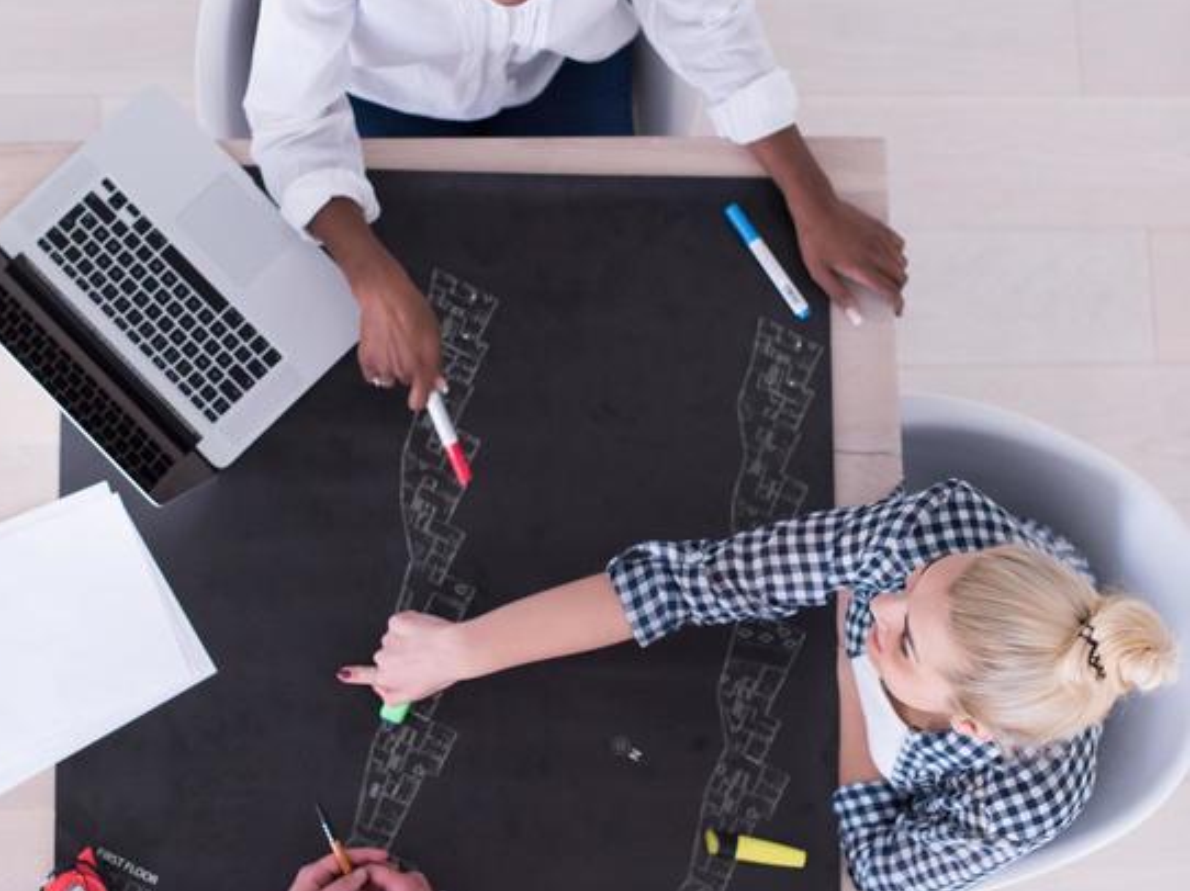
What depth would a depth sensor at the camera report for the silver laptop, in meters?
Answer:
2.43 m
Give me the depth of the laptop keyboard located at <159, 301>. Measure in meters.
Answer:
2.43 m
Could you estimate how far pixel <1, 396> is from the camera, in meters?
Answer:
2.41 m
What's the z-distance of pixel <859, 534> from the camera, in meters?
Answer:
2.38 m
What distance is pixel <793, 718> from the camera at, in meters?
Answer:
2.43 m
